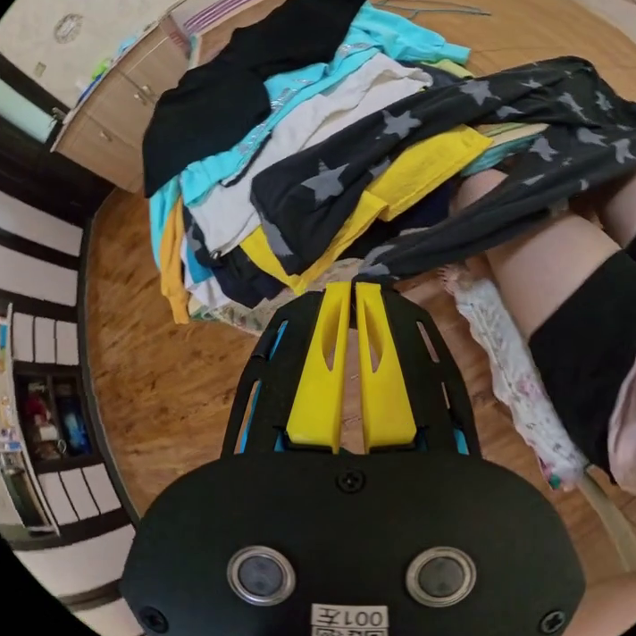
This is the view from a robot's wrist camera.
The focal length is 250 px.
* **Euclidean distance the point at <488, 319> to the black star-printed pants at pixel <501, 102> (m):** 0.39
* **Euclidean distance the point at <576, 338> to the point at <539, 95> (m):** 0.46
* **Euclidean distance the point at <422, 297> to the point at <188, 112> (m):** 0.87
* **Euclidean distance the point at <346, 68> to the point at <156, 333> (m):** 1.48
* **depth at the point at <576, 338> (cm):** 19
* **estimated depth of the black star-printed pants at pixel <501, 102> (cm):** 24
